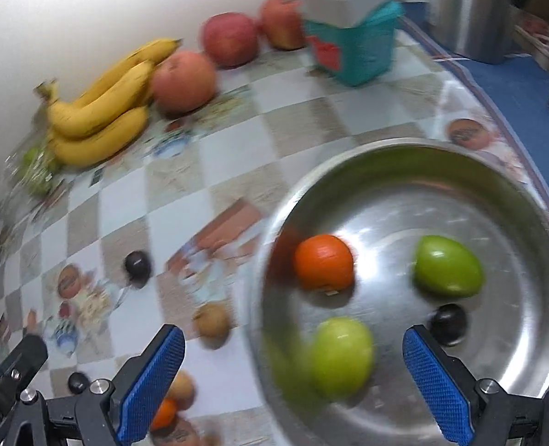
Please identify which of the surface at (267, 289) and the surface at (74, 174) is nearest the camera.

The surface at (267, 289).

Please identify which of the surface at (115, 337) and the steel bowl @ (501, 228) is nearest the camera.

The steel bowl @ (501, 228).

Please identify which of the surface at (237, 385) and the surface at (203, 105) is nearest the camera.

The surface at (237, 385).

